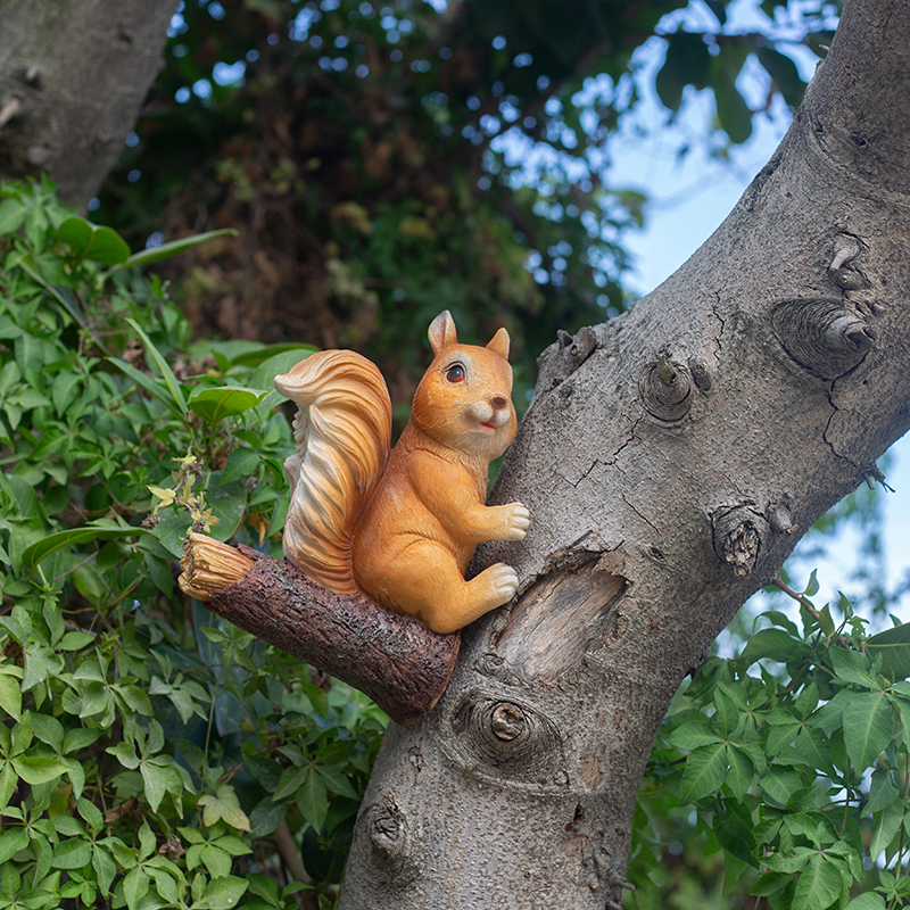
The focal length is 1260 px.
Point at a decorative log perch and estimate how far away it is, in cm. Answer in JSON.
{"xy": [323, 627], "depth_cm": 75.6}
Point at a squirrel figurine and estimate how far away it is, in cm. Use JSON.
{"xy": [407, 484], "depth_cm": 77.6}
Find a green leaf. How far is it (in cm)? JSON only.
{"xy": [171, 249], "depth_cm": 101.7}
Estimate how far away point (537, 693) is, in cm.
75.5
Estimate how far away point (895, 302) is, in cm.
74.3
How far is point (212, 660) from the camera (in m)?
0.869
